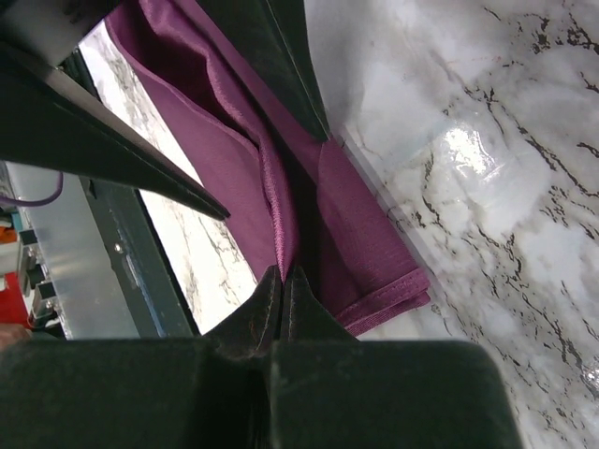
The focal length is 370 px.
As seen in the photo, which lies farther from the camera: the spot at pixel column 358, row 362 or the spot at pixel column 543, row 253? spot at pixel column 543, row 253
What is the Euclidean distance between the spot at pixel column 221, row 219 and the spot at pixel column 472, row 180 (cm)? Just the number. 9.3
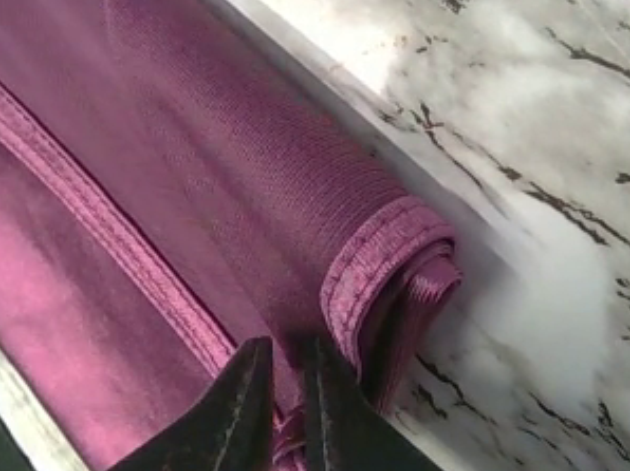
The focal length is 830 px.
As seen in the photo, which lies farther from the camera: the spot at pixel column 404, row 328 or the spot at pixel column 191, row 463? spot at pixel column 404, row 328
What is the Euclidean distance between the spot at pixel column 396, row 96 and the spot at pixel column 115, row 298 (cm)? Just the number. 11.4
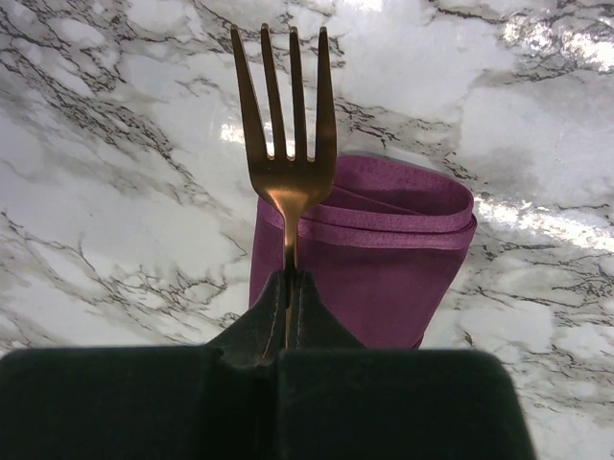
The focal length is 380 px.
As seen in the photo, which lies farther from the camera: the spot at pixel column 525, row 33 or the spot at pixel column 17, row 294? spot at pixel column 17, row 294
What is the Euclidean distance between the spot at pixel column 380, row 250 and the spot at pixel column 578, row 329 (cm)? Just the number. 10.4
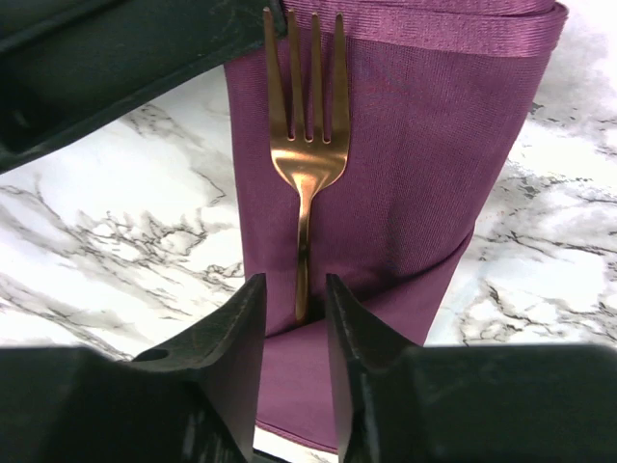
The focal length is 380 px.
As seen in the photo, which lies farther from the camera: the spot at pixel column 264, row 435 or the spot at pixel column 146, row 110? spot at pixel column 264, row 435
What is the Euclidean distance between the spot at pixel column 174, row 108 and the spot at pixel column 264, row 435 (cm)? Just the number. 25.8
